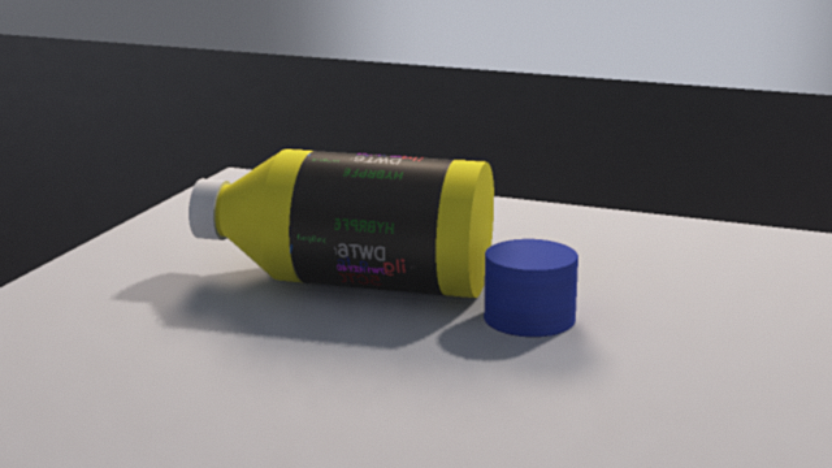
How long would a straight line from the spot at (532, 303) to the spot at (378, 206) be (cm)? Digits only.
8

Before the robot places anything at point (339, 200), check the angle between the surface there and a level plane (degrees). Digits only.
55

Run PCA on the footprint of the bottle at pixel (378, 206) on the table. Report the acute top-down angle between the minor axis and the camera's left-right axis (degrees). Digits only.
76

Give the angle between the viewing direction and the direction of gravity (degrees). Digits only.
71

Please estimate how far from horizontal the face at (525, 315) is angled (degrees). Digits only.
90

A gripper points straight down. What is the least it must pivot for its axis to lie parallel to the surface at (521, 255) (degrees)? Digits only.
90

